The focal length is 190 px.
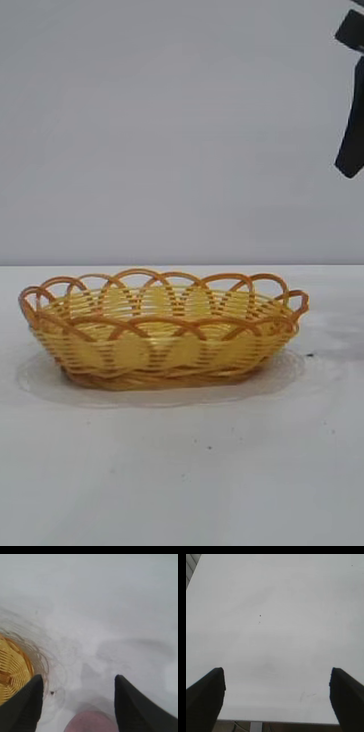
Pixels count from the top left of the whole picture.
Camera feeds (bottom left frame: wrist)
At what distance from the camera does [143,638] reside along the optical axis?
8.85 inches

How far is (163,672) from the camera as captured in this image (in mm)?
216

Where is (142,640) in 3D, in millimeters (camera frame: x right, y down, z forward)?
(62, -3, 225)

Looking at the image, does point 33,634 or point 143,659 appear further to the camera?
point 33,634

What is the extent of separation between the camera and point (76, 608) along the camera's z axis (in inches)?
9.75

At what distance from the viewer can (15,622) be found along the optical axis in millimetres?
265

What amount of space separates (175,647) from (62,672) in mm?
134

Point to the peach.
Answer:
(91,722)

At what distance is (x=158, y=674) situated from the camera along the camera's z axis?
21.6 centimetres

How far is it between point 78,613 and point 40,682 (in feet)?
0.49

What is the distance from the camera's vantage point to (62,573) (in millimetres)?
260

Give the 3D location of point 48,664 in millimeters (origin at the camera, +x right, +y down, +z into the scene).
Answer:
(-53, 28, 246)

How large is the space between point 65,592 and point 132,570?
3.49 inches

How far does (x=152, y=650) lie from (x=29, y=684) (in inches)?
6.22

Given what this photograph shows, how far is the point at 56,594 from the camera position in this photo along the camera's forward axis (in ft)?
0.84

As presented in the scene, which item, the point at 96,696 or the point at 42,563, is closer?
the point at 96,696

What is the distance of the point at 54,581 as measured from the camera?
26.0 cm
